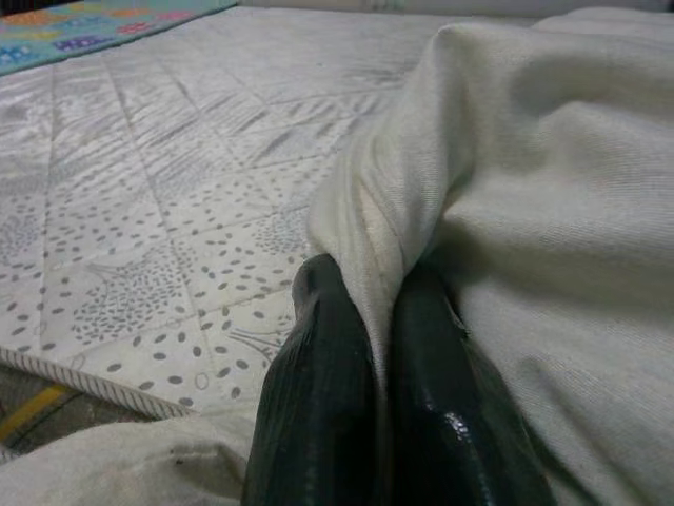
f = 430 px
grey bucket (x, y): not found
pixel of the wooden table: can't see any wooden table
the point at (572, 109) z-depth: 80mm
